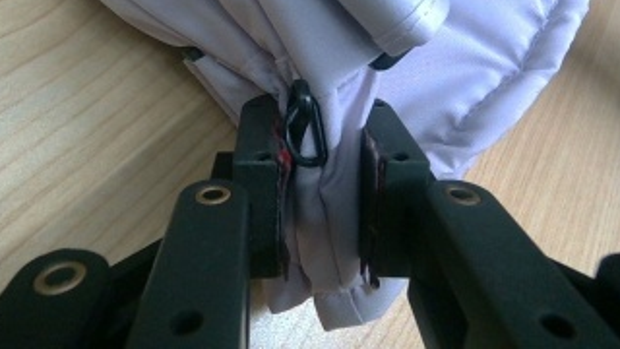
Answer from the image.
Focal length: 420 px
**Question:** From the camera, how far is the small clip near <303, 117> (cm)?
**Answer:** about 8.6 cm

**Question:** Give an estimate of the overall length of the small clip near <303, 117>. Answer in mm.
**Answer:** about 17 mm

